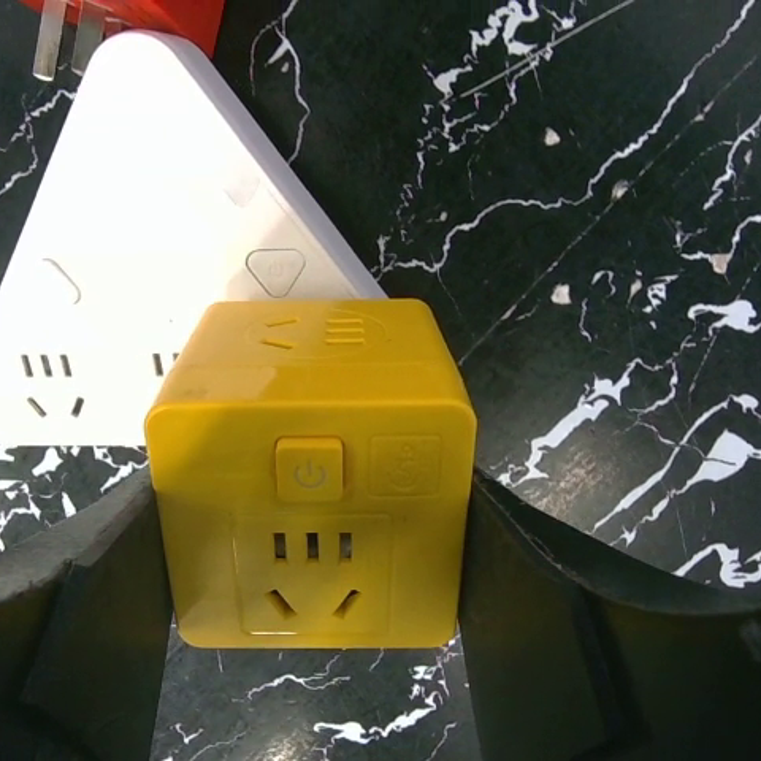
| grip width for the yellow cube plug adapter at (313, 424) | 58 mm |
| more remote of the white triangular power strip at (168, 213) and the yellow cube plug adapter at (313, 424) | the white triangular power strip |
